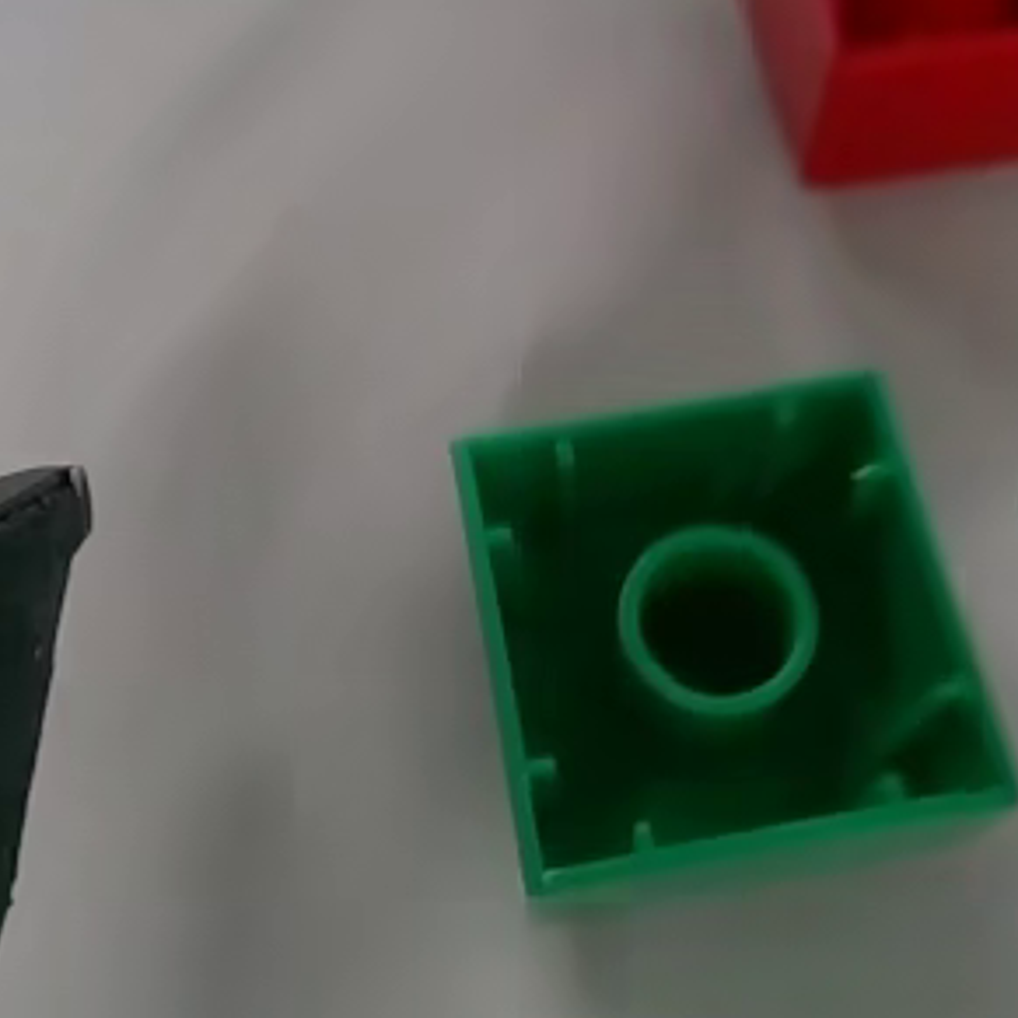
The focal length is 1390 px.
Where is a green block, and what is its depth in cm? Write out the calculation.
Location: (732, 662)
Edges: (698, 405), (778, 863)
Span in pixels = √((778 − 698)² + (863 − 405)²) = 465 px
Physical span ≈ 3.6 cm
Distance from the camera = focal length × physical span / span in pixels = 1390 × 3.6 / 465 = 10.8 cm
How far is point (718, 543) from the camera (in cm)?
11.2
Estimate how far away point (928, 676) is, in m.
0.104
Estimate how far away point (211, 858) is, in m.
0.121
